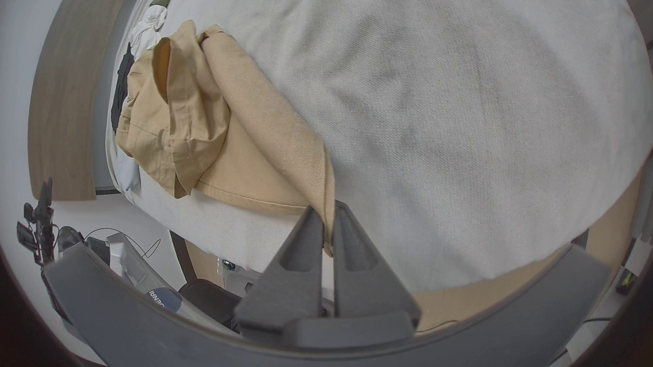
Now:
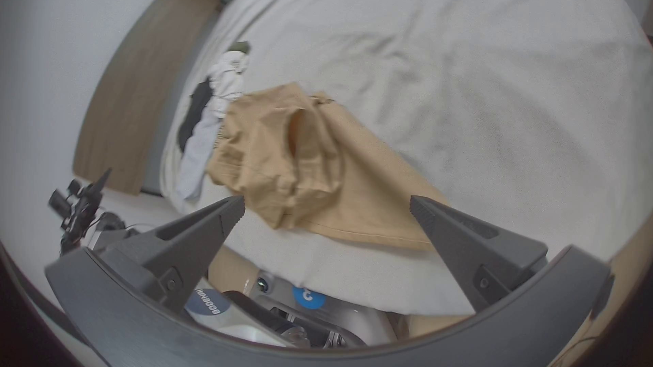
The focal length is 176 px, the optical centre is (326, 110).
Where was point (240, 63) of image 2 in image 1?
[159, 18]
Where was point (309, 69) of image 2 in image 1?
[224, 3]
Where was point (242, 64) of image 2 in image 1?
[160, 19]
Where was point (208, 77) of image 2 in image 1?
[129, 43]
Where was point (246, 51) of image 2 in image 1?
[166, 4]
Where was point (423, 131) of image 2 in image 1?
[367, 54]
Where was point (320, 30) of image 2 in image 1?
out of view
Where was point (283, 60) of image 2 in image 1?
[199, 0]
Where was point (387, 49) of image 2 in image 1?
out of view
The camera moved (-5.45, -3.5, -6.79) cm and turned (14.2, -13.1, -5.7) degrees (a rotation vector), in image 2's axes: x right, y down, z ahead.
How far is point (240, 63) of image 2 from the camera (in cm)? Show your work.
Same point in image 1: (159, 18)
Lens distortion: too large to triangulate
Estimated depth ≈ 55.3 cm
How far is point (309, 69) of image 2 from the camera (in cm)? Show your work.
Same point in image 1: (224, 3)
Lens distortion: too large to triangulate
Estimated depth ≈ 37.7 cm
